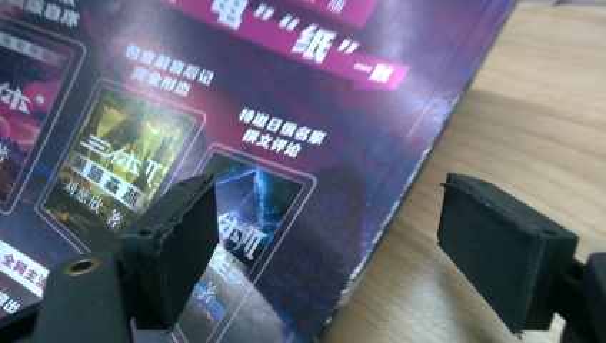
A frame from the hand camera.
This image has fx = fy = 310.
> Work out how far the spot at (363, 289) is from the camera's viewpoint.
The spot at (363, 289) sits about 11.8 centimetres away.
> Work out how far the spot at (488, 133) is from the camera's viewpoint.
The spot at (488, 133) sits about 14.1 centimetres away.
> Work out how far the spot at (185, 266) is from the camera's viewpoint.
The spot at (185, 266) sits about 7.3 centimetres away.
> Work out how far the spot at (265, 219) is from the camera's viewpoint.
The spot at (265, 219) sits about 10.7 centimetres away.
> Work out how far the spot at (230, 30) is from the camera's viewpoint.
The spot at (230, 30) sits about 12.4 centimetres away.
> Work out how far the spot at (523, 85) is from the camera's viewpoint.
The spot at (523, 85) sits about 15.0 centimetres away.
